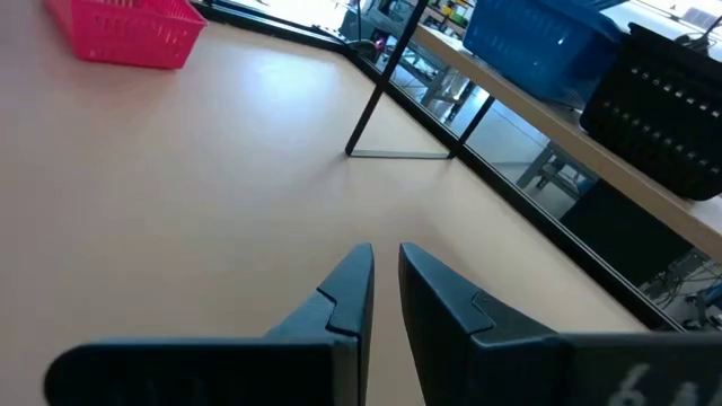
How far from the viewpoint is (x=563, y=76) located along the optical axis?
10.51 inches

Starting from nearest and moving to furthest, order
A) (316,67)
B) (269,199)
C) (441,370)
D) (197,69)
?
(441,370)
(269,199)
(197,69)
(316,67)

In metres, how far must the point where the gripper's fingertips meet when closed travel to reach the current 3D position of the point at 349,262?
0.02

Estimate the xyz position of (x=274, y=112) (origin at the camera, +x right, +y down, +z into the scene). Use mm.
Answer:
(-97, -104, 417)

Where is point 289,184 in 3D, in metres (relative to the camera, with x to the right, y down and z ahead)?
(-0.062, -0.017, 0.320)

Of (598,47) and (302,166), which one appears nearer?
(598,47)

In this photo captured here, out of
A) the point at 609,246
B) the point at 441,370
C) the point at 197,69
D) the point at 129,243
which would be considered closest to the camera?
the point at 441,370

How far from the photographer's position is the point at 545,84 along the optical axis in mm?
276

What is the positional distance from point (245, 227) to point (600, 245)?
2.88m

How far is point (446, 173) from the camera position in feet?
1.63

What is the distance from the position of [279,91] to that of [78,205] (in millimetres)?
296

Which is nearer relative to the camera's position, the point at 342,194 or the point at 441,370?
the point at 441,370

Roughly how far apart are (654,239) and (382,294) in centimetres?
276.4

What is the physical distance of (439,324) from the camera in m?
0.07

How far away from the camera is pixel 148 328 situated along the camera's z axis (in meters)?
0.18

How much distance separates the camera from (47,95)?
274 millimetres

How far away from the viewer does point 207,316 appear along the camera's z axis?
19.4cm

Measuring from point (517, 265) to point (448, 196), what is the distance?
111 mm

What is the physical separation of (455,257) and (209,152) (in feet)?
0.78

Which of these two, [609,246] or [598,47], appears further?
[609,246]

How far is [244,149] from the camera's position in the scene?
332 mm

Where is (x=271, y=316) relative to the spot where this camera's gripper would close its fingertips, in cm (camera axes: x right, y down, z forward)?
(-6.2, 4.6, 10.2)

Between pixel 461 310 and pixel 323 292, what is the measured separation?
2.7 centimetres

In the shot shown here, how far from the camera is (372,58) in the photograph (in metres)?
0.75

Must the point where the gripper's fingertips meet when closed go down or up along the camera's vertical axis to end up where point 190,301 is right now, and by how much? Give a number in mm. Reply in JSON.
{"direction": "down", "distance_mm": 34}

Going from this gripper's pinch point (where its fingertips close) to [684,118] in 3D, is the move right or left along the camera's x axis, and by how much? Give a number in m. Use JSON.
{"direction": "right", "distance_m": 0.182}

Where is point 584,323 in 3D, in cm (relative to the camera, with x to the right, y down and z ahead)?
(21.7, 11.5, 35.2)
